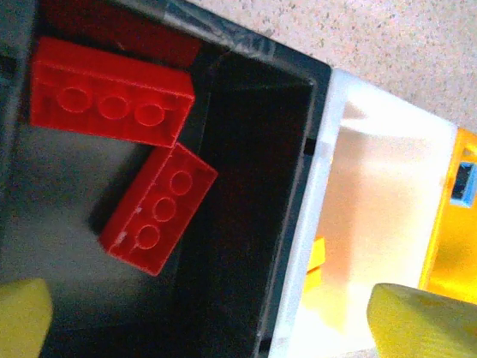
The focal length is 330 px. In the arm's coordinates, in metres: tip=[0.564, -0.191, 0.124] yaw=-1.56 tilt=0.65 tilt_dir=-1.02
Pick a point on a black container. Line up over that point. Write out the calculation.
Black container: pixel (280, 229)
Spot straight below the gripper: (115, 223)
Gap right in the image: about 0.055 m
Gap up in the image: about 0.003 m
Image right, in the arm's axes = (cos(yaw), sin(yaw)) = (cos(-1.56), sin(-1.56)) = (0.011, -1.000)
Image up, in the arm's axes = (-sin(yaw), cos(yaw)) = (1.000, 0.011)
Move = gap right * image right + gap up * image up = 0.055 * (0.011, -1.000) + 0.003 * (1.000, 0.011) = (0.004, -0.055) m
Goal = tip + move = (0.564, -0.191) + (0.004, -0.055) = (0.568, -0.246) m
Length of the move = sqrt(0.004^2 + (-0.055)^2) = 0.055 m
Already lined up (within 0.02 m)? 0.055 >= 0.02, so no
